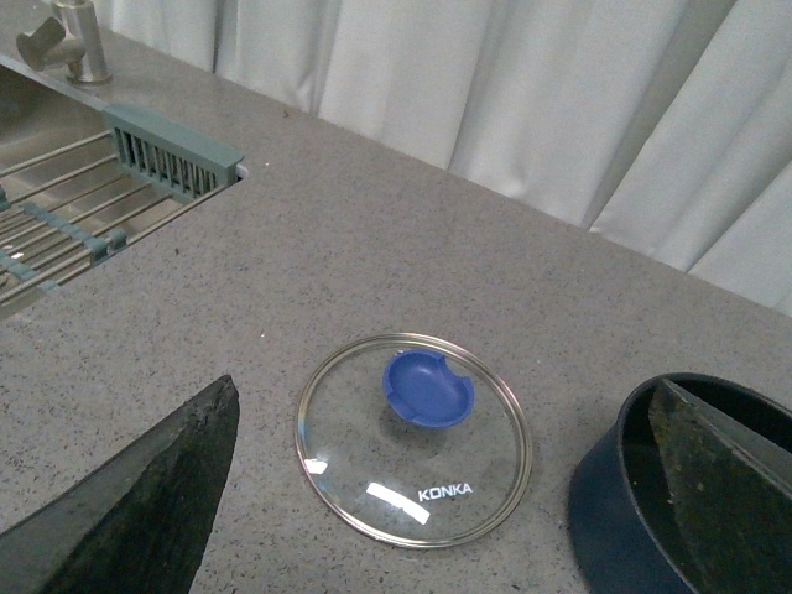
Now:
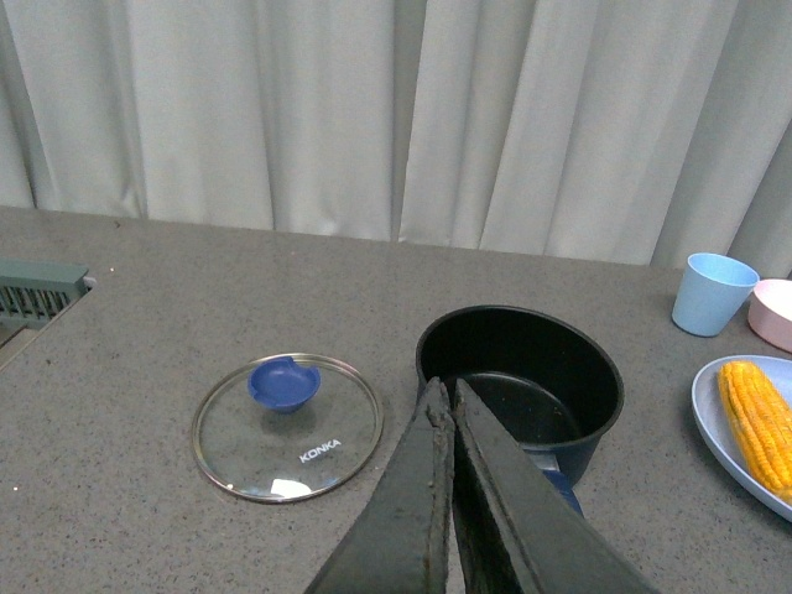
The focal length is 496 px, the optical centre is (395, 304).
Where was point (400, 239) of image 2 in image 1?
[592, 229]
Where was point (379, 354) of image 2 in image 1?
[538, 374]
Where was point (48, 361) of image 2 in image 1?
[177, 251]
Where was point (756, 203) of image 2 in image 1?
out of view
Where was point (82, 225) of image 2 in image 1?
[251, 105]
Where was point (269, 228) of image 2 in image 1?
[443, 166]
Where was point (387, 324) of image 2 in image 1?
[556, 337]
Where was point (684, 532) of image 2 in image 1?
out of view
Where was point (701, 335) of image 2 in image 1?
out of view
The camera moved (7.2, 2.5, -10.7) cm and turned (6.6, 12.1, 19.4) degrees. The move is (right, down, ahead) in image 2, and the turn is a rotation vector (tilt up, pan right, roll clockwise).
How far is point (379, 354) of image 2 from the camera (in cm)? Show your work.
Match in image 1: (538, 374)
Lens distortion: small
Without the rotation = (538, 374) rotated by (-6.6, -12.1, -19.4) degrees = (457, 395)
Disparity in x = 457 - 379 = 78 px
Pixels from centre = 457 - 395 = 62 px
Depth = (focal length × move right - pixels from centre × move ahead) / disparity = (496 × 7.2 - 62 × (-10.7)) / 78 = (3571.2 - (-663.4)) / 78 = 4234.6 / 78 = 54.3 cm
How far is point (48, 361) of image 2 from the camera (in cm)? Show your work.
Match in image 1: (177, 251)
Lens distortion: small
Without the rotation = (177, 251) rotated by (-6.6, -12.1, -19.4) degrees = (42, 409)
Disparity in y = 409 - 361 = 48 px
Pixels from centre = 409 - 304 = 105 px
Depth = (focal length × move down - pixels from centre × move ahead) / disparity = (496 × 2.5 - 105 × (-10.7)) / 48 = (1240 - (-1123.5)) / 48 = 2363.5 / 48 = 49.2 cm
